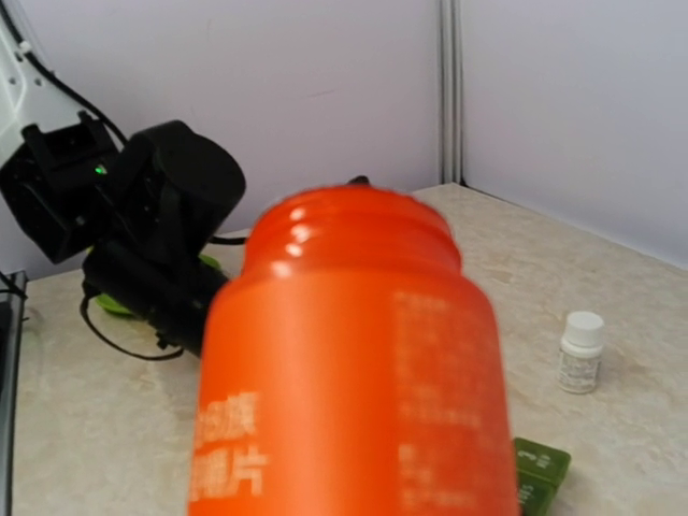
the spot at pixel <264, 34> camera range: 772mm
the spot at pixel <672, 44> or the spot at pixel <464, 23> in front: the spot at pixel <672, 44>
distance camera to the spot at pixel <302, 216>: 85mm
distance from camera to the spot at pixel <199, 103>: 761mm
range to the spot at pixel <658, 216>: 639mm
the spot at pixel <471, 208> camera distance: 826mm
